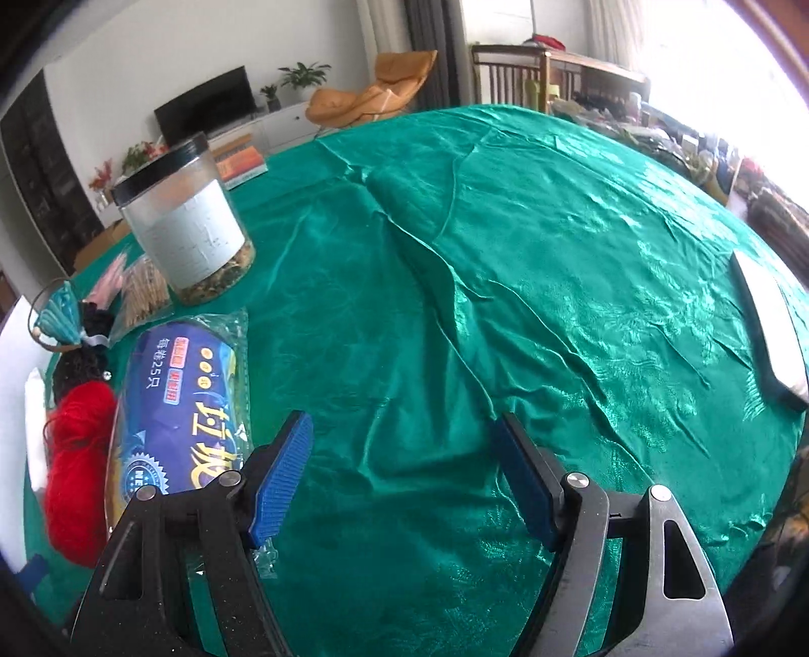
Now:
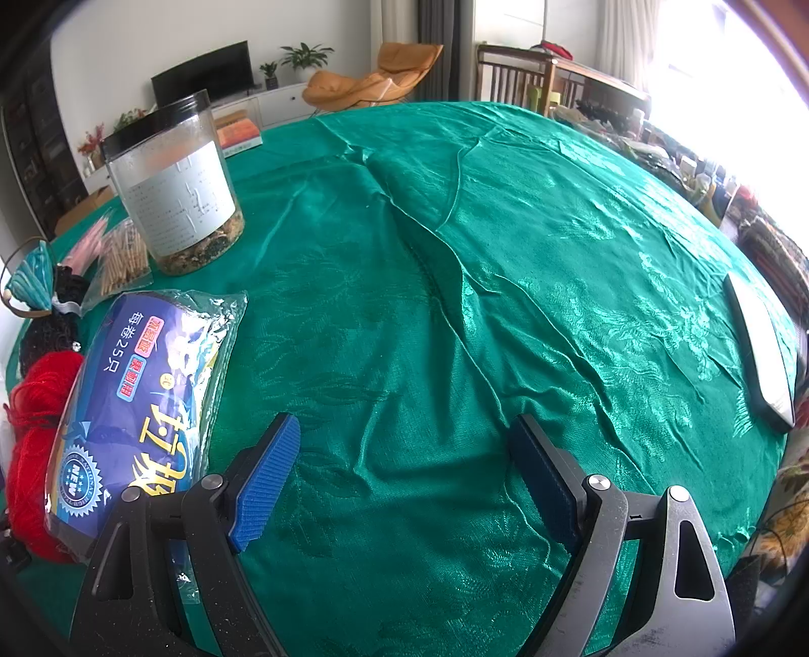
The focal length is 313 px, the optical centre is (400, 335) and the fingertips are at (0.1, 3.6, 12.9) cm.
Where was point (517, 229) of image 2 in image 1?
[511, 232]
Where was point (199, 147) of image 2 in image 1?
[204, 187]
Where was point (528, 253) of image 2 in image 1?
[522, 255]
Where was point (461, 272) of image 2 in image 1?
[454, 281]
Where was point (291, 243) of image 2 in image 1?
[299, 267]
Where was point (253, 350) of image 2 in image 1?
[269, 368]
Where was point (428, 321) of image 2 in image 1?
[424, 331]
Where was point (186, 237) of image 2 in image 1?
[201, 270]
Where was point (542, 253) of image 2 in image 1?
[536, 254]
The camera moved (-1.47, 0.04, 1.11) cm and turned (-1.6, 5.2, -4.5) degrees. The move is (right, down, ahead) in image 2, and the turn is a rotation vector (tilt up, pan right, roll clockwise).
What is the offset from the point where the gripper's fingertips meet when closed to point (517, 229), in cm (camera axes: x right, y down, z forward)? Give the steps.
Same point in image 1: (511, 232)
Lens distortion: small
Corrected for the turn = (511, 232) rotated by (1.6, -5.2, 4.5) degrees = (489, 233)
Parallax in x = 489 - 517 = -28 px
Pixels from centre = 489 - 400 = 89 px
Depth = (focal length * move right - pixels from centre * move ahead) / parallax = (313 * (-1.47) - 89 * 1.11) / (-28) = (-460.11 - 98.79) / (-28) = -558.9 / (-28) = 20.0 cm
Right of the camera ≈ 8.2 cm
Down from the camera ≈ -7.4 cm
From the fingertips = (right, down, depth) - fingertips = (8.2, -7.4, 20.0) - (0.1, 3.6, 12.9) = (8.1, -11.0, 7.1) cm
Would closing now pinch that exact spot? no
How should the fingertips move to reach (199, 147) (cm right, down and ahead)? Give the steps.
Same point in image 1: (204, 187)
Lens distortion: too large to triangulate
Estimated depth ≈ 13.4 cm
Right of the camera ≈ -12.1 cm
Down from the camera ≈ -11.3 cm
From the fingertips = (right, down, depth) - fingertips = (-12.1, -11.3, 13.4) - (0.1, 3.6, 12.9) = (-12.2, -14.9, 0.5) cm
Would closing now pinch that exact spot? no
